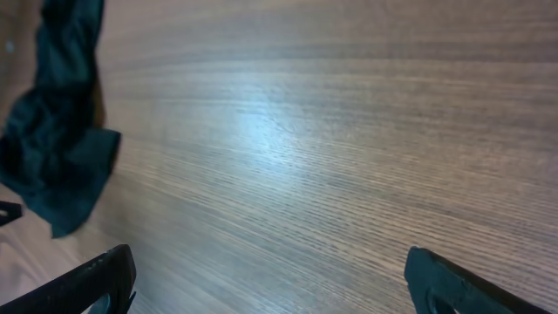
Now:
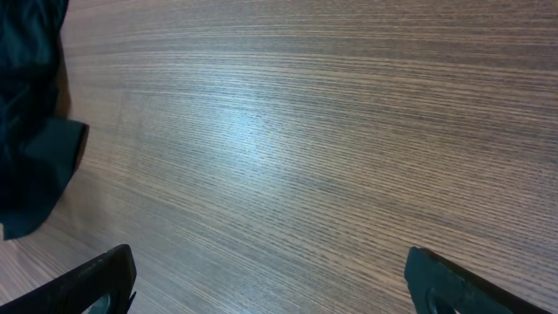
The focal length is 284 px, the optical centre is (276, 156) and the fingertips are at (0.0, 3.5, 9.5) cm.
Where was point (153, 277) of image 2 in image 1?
[181, 270]
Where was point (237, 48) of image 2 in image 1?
[250, 57]
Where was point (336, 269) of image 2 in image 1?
[345, 257]
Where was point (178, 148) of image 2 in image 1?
[199, 151]
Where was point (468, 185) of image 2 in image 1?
[467, 175]
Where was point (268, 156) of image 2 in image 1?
[280, 155]
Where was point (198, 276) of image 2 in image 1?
[221, 268]
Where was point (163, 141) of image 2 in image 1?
[186, 145]
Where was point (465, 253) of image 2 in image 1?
[466, 240]
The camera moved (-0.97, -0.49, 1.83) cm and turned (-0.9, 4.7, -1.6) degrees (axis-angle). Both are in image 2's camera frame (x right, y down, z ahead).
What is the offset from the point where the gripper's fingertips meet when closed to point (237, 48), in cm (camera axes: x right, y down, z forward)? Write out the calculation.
Same point in image 1: (250, 57)
Lens distortion: small
With the camera's turn undone = (250, 57) rotated by (0.9, -4.7, 1.6) degrees = (229, 50)
Disparity in x = 229 − 237 = -8 px, too small to triangulate
Depth by eye ≈ 25.5 cm
Right of the camera = (x − centre x) × depth ÷ focal length = (237 − 276) × 25.5 ÷ 284 = -3.5 cm
Down from the camera = (y − centre y) × depth ÷ focal length = (48 − 156) × 25.5 ÷ 284 = -9.7 cm
From the fingertips = (right, down, depth) − fingertips = (-3.5, -9.7, 25.5) − (0.0, 3.5, 9.5) = (-3.5, -13.2, 16.0) cm
Between the fingers? no
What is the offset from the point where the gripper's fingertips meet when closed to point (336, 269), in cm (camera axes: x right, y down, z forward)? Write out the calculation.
Same point in image 1: (345, 257)
Lens distortion: small
With the camera's turn undone = (345, 257) rotated by (0.9, -4.7, 1.6) degrees = (318, 252)
Disparity in x = 318 − 336 = -18 px
Pixels from centre = 318 − 276 = 42 px
Depth = (focal length × move right − pixels from centre × move ahead) ÷ disparity = (284 × (-0.97) − 42 × 1.83) ÷ (-18) = (-275.48 − 76.86) ÷ (-18) = -352.34 ÷ (-18) = 19.6 cm
Right of the camera = (x − centre x) × depth ÷ focal length = (336 − 276) × 19.6 ÷ 284 = 4.1 cm
Down from the camera = (y − centre y) × depth ÷ focal length = (269 − 156) × 19.6 ÷ 284 = 7.8 cm
From the fingertips = (right, down, depth) − fingertips = (4.1, 7.8, 19.6) − (0.0, 3.5, 9.5) = (4.1, 4.3, 10.1) cm
Between the fingers? no
